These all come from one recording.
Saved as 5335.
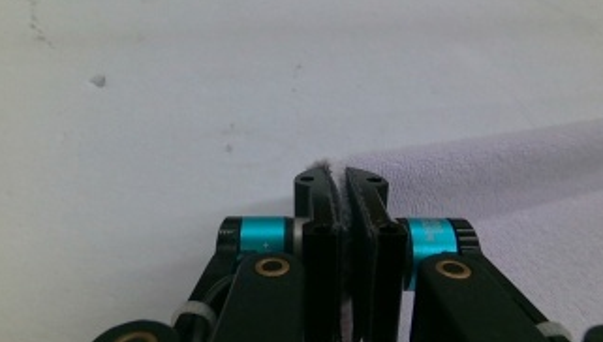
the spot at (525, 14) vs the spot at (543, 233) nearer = The spot at (543, 233)
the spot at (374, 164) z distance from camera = 15.0 centimeters
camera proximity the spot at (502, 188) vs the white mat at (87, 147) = The white mat at (87, 147)
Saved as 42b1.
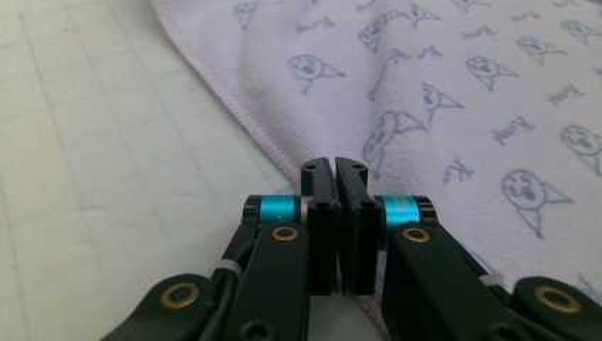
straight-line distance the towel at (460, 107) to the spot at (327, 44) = 7.7 centimeters
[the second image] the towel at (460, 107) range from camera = 15.6 centimeters
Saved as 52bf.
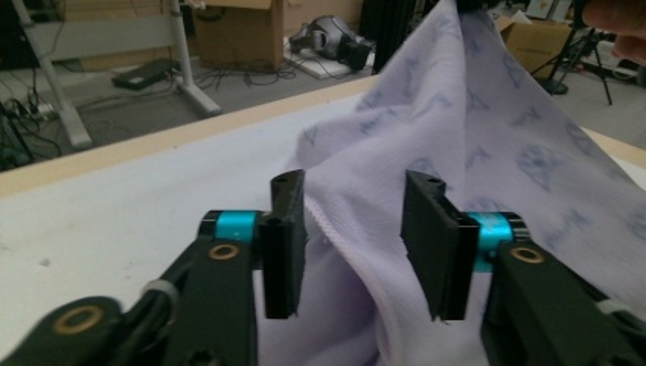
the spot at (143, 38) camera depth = 165.1 centimeters
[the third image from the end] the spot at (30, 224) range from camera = 11.4 centimeters
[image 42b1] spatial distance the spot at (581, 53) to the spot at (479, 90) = 10.0 centimeters
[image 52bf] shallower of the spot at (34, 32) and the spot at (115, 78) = The spot at (34, 32)
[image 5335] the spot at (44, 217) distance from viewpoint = 11.6 centimeters
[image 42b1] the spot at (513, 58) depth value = 18.9 centimeters
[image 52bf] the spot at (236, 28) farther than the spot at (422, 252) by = 197.6 centimeters
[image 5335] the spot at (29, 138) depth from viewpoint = 13.3 centimeters
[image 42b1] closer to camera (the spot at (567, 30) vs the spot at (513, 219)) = The spot at (513, 219)
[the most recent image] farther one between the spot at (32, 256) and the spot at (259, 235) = The spot at (32, 256)
